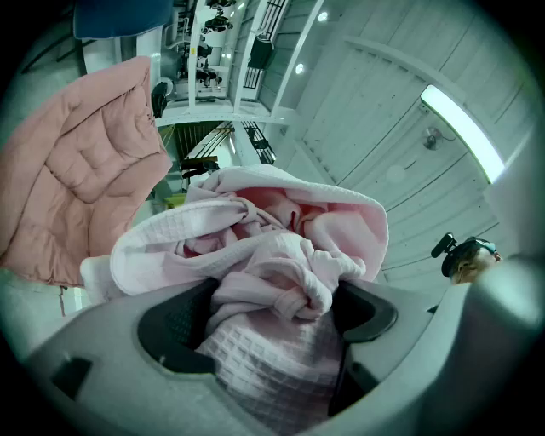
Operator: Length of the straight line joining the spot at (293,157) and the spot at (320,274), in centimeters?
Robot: About 292.5 cm
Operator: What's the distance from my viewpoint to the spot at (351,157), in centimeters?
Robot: About 157.7 cm
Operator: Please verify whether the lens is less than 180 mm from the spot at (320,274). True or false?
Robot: True
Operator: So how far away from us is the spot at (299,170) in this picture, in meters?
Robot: About 2.593 m
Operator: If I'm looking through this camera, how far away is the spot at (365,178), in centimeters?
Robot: About 148.0 cm
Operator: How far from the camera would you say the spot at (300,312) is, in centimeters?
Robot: About 7.1 cm
